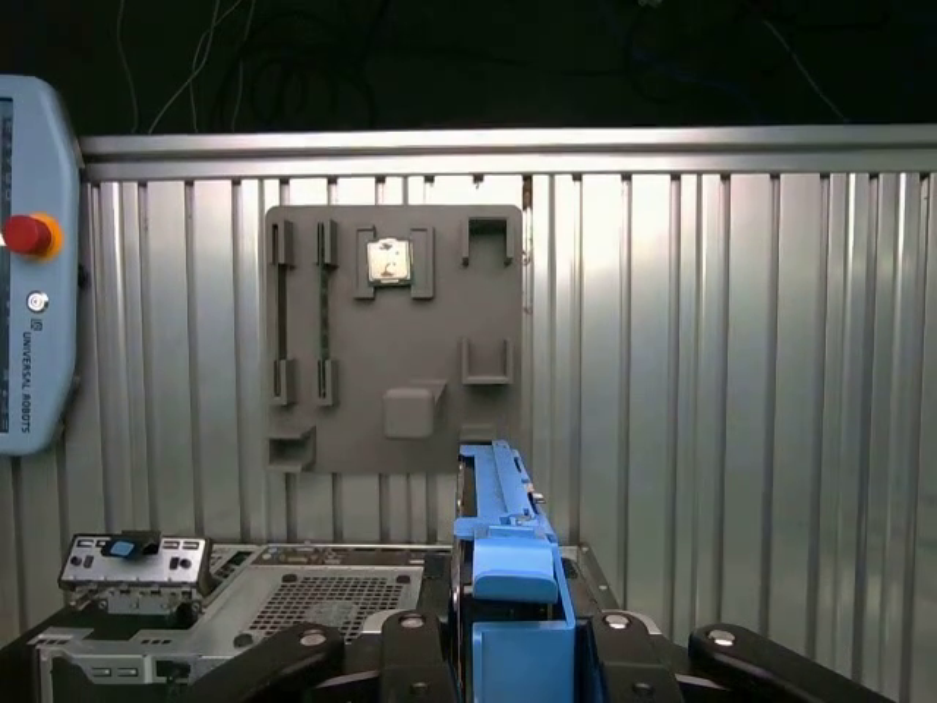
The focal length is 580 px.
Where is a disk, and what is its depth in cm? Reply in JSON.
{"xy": [501, 535], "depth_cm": 13.5}
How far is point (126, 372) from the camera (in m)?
0.485
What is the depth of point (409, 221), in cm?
46.0
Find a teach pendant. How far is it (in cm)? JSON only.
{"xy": [30, 264], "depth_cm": 44.5}
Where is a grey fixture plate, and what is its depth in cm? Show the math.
Pixel: (393, 337)
Opposite edges: (395, 205), (396, 473)
Apparent size = √((396 − 395)² + (473 − 205)²) = 268 px
True size ≈ 21.7 cm
Depth = focal length × true size / apparent size = 580 × 21.7 / 268 = 47.0 cm
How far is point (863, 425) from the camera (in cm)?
47.3
